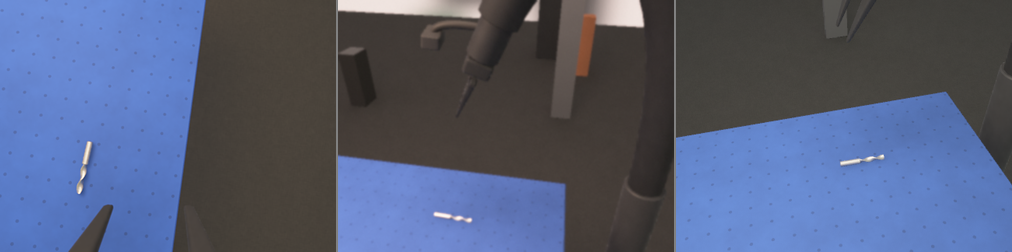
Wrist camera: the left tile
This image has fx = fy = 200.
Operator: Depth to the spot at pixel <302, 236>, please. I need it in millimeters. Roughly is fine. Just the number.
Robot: 981
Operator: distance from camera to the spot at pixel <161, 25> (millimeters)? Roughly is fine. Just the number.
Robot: 350
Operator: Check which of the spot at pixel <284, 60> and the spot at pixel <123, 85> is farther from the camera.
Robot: spot at pixel <284, 60>
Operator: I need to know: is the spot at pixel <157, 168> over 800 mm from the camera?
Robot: No
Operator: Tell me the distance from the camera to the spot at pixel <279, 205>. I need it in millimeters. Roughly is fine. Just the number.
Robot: 988
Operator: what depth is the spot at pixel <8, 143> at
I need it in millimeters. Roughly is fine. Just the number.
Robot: 308
